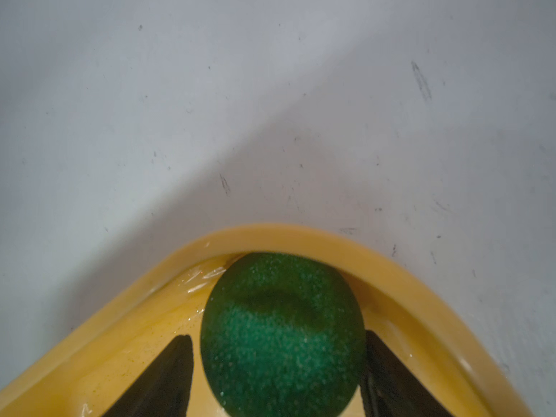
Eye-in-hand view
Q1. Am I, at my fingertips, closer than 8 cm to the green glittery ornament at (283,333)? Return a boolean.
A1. True

